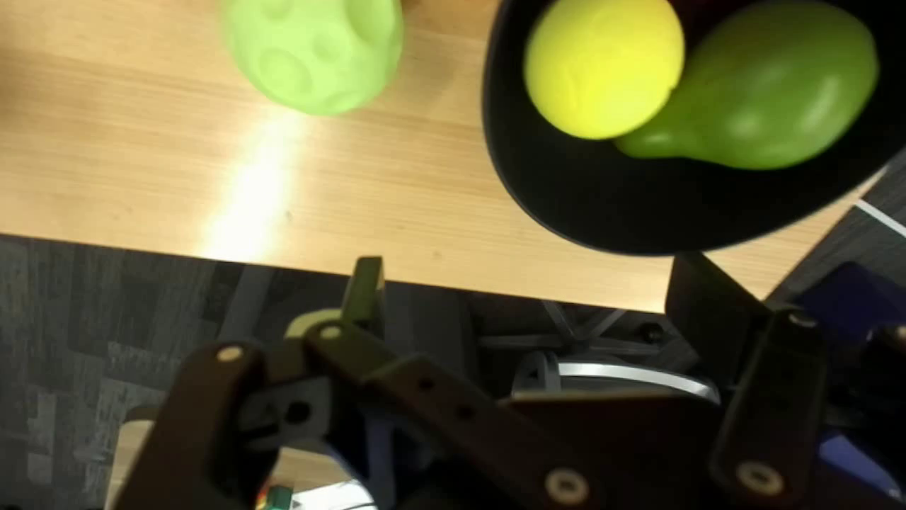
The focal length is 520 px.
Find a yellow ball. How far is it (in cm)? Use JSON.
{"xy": [605, 67], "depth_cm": 17.3}
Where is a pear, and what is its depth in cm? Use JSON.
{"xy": [768, 93], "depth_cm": 17.4}
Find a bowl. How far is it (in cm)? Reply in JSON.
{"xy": [651, 213], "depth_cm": 22.8}
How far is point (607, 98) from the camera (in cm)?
17.9
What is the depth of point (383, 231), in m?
0.311
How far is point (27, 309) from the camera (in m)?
1.671
